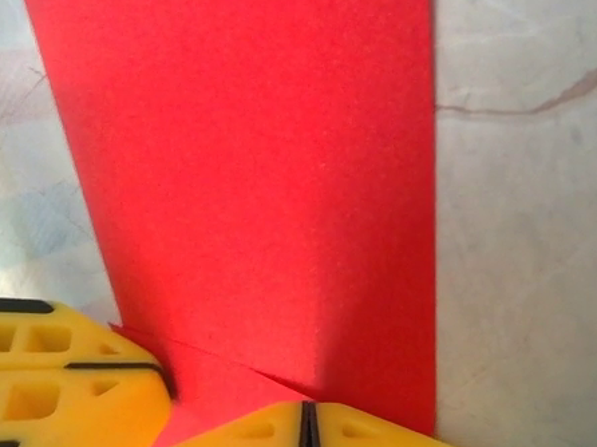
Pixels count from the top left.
**Say the depth of the spot at pixel 316,403. No need to be exact.**
9cm

**Tell me the distance between the camera and the spot at pixel 506,232. No need to be exact.**
6cm

**How far is the spot at pixel 173,43 from where the picture was taken? No need to be exact.**
9cm

**The spot at pixel 119,86: more than 25cm from the lens or not?**
no

**Say the depth of the spot at pixel 287,305. No need to be exact.**
9cm

**Tell me how far into the scene the spot at pixel 52,431 sits, measured from the camera. No need to be exact.**
11cm

**I want to know how far the spot at pixel 173,43 is from the spot at pixel 287,305. No need to be exact.**
5cm

